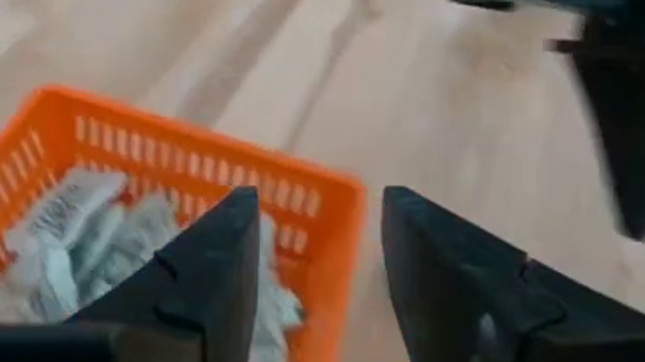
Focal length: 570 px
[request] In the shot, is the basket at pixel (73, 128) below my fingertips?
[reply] No.
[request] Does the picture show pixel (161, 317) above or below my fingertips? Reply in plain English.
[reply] Pixel (161, 317) appears below the fingertips in the picture.
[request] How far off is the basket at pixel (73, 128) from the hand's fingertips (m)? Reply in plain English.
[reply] Straight-line range from the fingertips to the basket at pixel (73, 128): 0.184 meters.
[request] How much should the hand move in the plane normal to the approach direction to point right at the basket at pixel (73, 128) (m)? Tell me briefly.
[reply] Shift 0.099 meters to the left and 0.043 meters down.
